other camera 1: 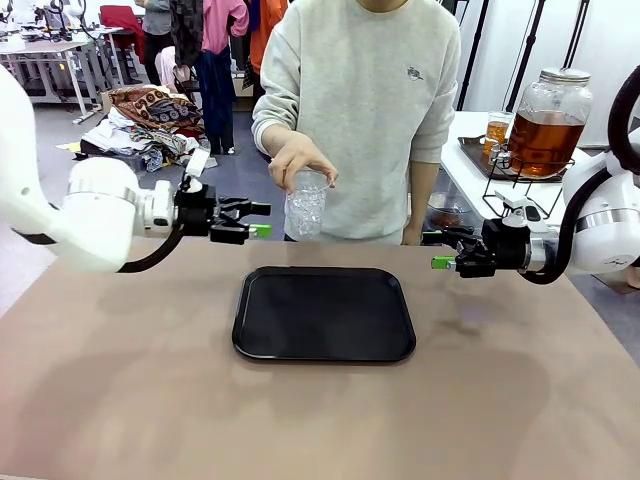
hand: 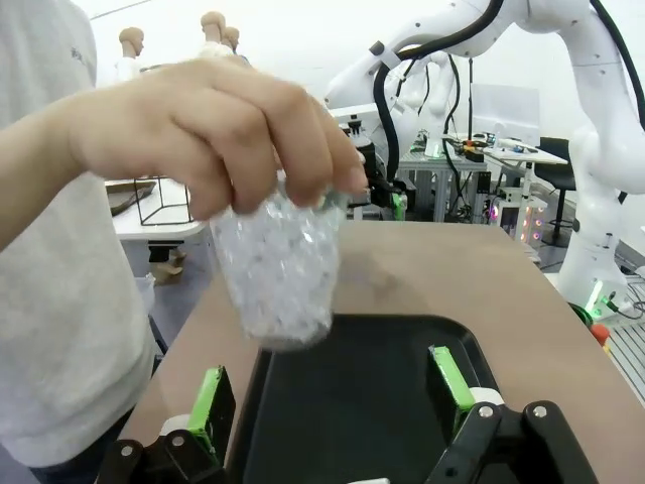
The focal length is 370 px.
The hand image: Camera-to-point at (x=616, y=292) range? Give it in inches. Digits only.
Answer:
24.3
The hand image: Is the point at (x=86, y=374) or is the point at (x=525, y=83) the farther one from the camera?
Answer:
point at (x=525, y=83)
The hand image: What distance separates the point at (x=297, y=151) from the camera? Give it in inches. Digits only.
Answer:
5.9
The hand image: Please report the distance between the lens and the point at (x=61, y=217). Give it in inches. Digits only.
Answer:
12.7
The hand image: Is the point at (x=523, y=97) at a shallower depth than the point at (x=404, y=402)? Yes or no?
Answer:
no
